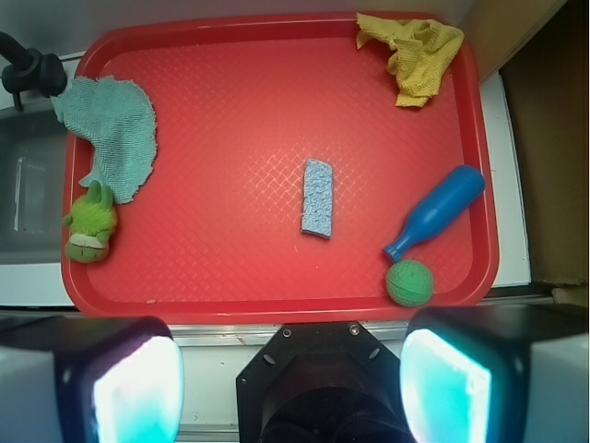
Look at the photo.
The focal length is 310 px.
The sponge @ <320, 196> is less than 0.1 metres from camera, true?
No
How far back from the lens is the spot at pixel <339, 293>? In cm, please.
28.3 centimetres
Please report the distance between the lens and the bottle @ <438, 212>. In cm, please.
26.2 centimetres
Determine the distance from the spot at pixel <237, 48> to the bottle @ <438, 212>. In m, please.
0.260 metres
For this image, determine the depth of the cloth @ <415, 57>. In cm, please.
28.8 centimetres
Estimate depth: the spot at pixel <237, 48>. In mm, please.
314 millimetres
